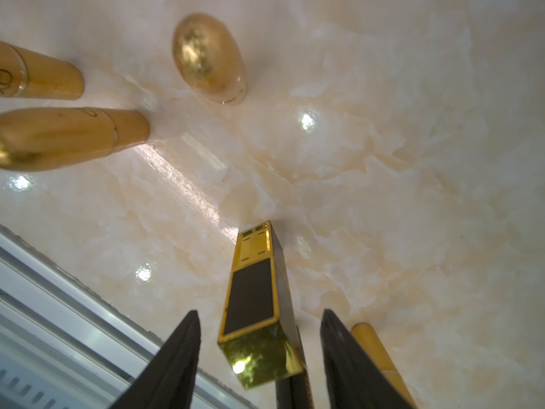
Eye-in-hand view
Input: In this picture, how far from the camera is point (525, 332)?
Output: 0.182 m
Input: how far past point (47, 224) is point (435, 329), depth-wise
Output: 0.039 m
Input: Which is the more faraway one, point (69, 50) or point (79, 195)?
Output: point (79, 195)
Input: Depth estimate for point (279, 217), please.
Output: 0.144 m
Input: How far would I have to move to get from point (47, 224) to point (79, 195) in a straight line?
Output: 0.031 m
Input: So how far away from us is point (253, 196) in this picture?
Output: 0.139 m
